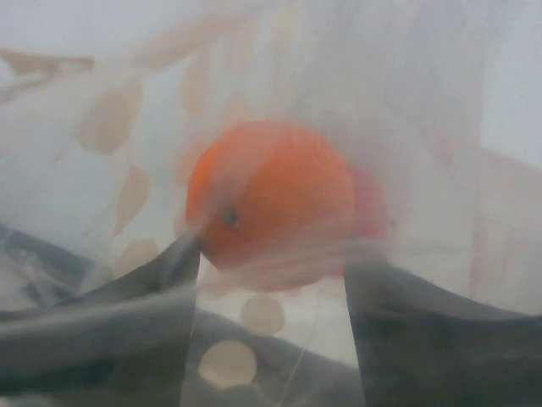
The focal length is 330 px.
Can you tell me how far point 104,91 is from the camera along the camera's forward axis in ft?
1.188

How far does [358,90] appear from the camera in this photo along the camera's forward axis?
11.39 inches

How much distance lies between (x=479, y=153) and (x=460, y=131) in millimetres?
23

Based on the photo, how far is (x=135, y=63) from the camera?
13.71 inches

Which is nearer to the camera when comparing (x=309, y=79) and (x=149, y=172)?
(x=309, y=79)

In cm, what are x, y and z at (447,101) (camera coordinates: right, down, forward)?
(14.1, -8.2, 26.7)

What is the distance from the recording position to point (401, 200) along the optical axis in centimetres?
28.2

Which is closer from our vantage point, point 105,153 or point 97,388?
point 97,388

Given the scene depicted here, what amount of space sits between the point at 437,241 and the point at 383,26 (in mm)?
186

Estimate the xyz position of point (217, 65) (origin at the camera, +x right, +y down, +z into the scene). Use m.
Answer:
(-0.054, -0.133, 0.324)

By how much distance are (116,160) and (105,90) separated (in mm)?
77

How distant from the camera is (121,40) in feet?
1.154

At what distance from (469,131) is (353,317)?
0.923 feet

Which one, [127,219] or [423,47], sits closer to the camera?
[423,47]

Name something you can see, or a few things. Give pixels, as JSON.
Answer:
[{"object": "orange fruit", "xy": [271, 199]}]

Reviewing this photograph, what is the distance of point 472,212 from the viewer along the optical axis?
0.266m

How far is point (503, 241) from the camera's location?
0.260 m

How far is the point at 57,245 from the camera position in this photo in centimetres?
40.2
